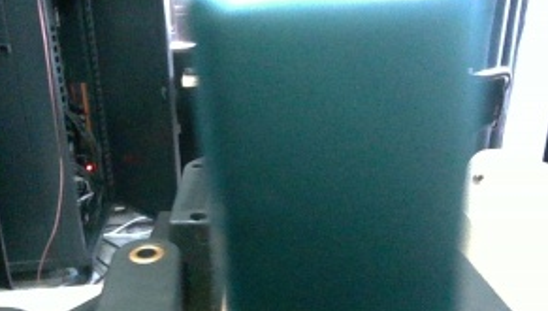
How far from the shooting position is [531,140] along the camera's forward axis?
2432mm

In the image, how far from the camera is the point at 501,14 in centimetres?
218.8

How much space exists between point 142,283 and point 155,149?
166.9 cm

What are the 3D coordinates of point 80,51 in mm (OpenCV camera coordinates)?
(-876, -469, 1785)

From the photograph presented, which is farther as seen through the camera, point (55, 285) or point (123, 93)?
point (123, 93)

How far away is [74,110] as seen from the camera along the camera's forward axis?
184.8 cm

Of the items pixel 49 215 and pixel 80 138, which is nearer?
pixel 49 215

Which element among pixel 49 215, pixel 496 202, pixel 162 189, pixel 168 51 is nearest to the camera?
pixel 496 202

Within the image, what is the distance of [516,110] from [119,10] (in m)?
2.099

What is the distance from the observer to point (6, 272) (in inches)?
45.13

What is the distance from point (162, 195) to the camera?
1699 millimetres

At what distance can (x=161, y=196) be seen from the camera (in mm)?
1708

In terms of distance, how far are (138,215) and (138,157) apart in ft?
1.309

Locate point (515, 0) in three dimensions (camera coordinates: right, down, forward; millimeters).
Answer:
(1177, -757, 2196)

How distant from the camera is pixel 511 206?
1.050 feet

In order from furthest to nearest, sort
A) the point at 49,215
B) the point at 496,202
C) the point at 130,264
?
the point at 49,215 → the point at 496,202 → the point at 130,264

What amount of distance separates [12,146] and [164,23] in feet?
2.197

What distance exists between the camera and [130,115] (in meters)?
1.729

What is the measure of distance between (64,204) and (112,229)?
0.612m

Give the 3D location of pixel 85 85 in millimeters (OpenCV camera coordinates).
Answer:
(-874, -325, 1830)

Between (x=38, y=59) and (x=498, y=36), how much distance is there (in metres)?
2.126

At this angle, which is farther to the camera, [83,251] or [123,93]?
[123,93]

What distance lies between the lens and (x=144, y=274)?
0.068 meters
